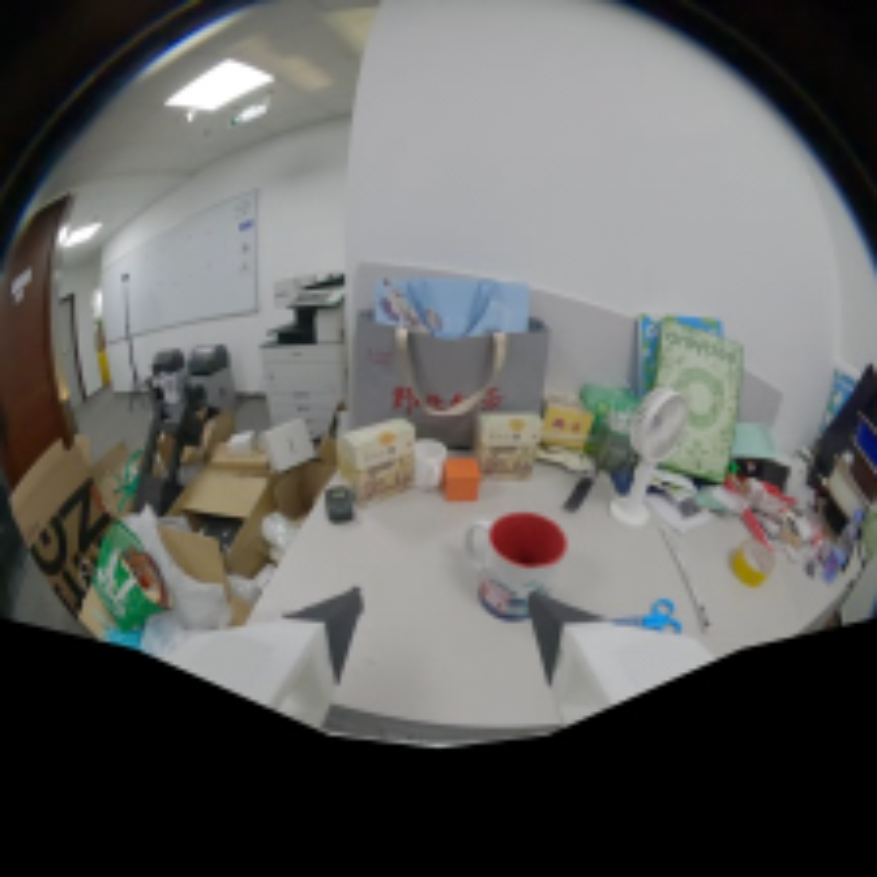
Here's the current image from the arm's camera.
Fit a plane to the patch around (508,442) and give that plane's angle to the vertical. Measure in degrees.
0 deg
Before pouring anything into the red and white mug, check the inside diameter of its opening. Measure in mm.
76 mm
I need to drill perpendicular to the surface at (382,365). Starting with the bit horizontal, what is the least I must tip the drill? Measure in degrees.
0 deg
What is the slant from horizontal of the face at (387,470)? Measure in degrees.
88 deg
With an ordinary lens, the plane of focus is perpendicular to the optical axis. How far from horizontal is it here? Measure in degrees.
62 deg
